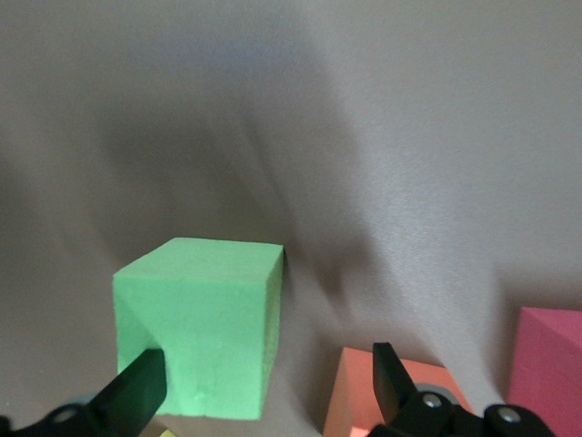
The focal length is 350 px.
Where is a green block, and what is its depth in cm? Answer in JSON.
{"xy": [198, 299], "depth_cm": 13.0}
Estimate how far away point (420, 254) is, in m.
0.183
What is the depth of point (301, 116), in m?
0.175
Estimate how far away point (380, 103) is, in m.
0.172
